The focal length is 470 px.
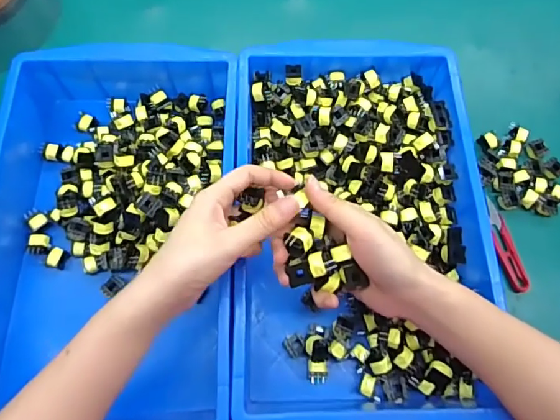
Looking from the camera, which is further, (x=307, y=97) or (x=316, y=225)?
(x=307, y=97)

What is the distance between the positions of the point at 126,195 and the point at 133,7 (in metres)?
0.352

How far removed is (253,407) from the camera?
1.531 ft

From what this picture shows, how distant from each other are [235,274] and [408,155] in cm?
20.8

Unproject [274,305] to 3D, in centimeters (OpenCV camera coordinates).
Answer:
(-0.6, 9.4, 49.0)

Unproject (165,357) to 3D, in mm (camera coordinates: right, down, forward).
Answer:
(-127, 160, 547)

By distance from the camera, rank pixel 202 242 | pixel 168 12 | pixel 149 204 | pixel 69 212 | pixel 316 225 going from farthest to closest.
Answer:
1. pixel 168 12
2. pixel 69 212
3. pixel 149 204
4. pixel 316 225
5. pixel 202 242

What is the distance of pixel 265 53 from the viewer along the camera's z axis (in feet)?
1.577

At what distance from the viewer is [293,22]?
28.65 inches

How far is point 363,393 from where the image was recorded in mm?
456

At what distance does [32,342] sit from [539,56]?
2.220 feet

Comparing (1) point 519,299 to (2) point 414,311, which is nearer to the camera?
(2) point 414,311

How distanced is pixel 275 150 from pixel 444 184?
7.02 inches

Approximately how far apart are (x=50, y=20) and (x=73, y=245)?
317mm

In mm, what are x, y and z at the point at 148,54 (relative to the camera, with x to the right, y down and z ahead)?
(-141, -167, 484)

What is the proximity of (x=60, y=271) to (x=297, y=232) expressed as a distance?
27.4 cm

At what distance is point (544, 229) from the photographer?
0.516 metres

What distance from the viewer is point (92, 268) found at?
0.483 m

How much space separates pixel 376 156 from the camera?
468 mm

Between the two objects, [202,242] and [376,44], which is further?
[376,44]

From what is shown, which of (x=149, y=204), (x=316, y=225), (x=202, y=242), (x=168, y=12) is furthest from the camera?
(x=168, y=12)

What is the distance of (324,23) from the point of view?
71.7 cm

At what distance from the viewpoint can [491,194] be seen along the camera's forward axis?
527mm
